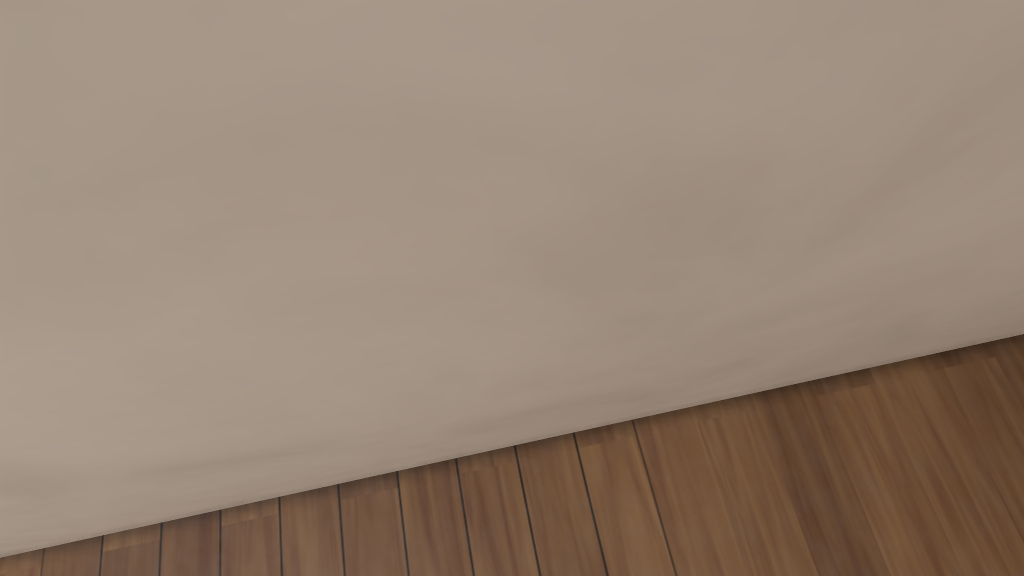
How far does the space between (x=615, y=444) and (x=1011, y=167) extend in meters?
0.907

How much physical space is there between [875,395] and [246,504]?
4.469ft

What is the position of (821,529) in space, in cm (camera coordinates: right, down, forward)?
(60.7, 47.3, 109.3)

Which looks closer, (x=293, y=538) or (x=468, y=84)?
(x=468, y=84)

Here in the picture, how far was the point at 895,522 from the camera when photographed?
1087 millimetres

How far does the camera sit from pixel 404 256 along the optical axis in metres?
0.332

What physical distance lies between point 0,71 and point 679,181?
0.955ft

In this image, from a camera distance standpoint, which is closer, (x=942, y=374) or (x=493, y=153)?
(x=493, y=153)

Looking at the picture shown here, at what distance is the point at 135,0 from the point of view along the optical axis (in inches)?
6.31

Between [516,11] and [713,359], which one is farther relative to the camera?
[713,359]

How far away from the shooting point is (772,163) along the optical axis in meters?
0.318

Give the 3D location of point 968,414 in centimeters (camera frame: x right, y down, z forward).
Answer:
(94.1, 26.1, 114.9)

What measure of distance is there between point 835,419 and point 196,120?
4.238 feet

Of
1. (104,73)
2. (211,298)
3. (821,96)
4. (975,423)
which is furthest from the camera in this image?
(975,423)

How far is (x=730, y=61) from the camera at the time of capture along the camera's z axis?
9.20 inches

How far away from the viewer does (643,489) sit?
3.763 ft

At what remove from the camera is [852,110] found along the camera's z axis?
285 millimetres

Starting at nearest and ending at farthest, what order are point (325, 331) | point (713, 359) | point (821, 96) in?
point (821, 96), point (325, 331), point (713, 359)

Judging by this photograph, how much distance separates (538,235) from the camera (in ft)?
1.121

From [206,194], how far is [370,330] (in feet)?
0.657

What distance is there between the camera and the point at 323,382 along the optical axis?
52.6 centimetres

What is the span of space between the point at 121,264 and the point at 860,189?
44.3 centimetres

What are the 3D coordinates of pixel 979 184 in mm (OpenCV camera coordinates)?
(340, -75, 406)
